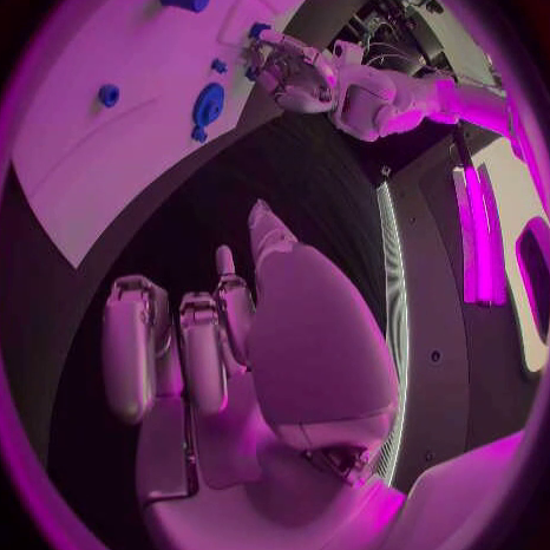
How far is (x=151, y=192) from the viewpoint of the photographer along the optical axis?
0.688 feet

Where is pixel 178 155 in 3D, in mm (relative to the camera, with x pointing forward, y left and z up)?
(205, 157, 159)

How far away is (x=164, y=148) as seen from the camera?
0.534ft

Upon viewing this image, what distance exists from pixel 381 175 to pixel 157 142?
9.581 ft

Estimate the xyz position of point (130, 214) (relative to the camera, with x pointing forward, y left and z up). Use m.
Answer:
(0.175, 0.220, 0.075)

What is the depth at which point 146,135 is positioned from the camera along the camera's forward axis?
0.387 ft

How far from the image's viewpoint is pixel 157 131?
130 millimetres

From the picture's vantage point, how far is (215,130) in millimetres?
257

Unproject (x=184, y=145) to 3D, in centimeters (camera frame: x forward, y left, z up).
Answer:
(20.3, 14.6, 17.0)

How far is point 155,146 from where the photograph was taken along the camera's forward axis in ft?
0.471

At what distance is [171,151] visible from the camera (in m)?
0.182

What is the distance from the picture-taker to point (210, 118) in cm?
18.4

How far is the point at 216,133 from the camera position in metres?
0.272
